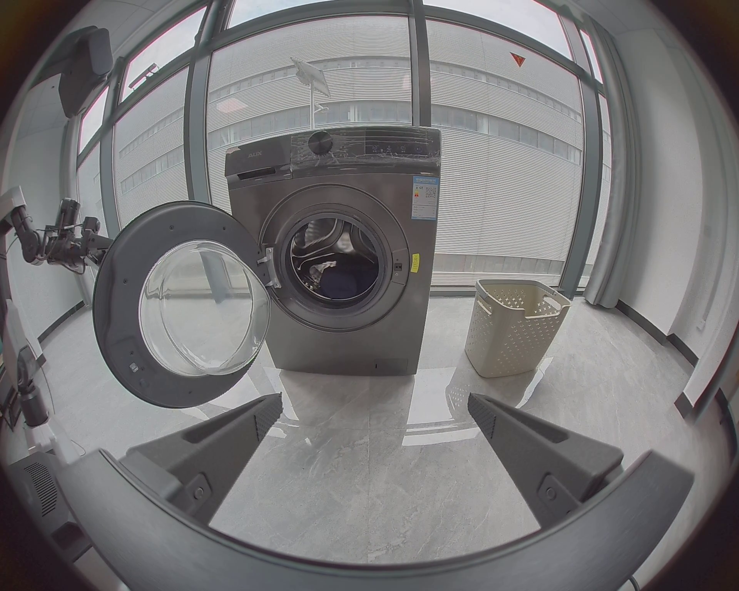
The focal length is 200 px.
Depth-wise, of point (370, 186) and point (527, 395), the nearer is point (370, 186).
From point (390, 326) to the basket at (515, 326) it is 17 inches.
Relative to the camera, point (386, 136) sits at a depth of 16 inches.
